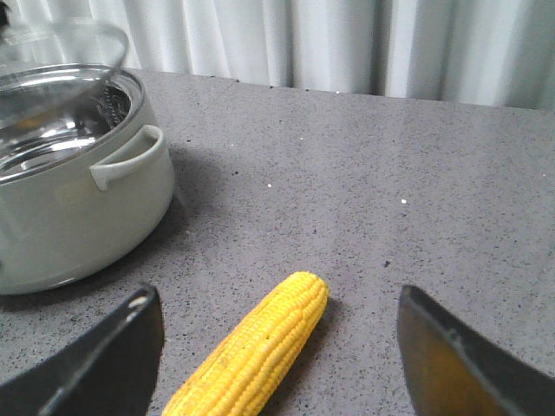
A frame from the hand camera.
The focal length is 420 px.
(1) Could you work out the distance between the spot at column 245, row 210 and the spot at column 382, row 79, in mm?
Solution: Roughly 338mm.
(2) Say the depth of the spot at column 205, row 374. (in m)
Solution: Roughly 0.271m.
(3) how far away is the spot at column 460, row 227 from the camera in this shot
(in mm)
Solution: Roughly 419mm.
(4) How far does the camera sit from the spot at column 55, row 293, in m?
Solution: Roughly 0.398m.
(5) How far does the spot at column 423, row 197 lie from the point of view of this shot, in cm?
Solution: Roughly 45.8cm.
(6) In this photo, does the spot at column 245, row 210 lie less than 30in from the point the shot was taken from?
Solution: Yes.
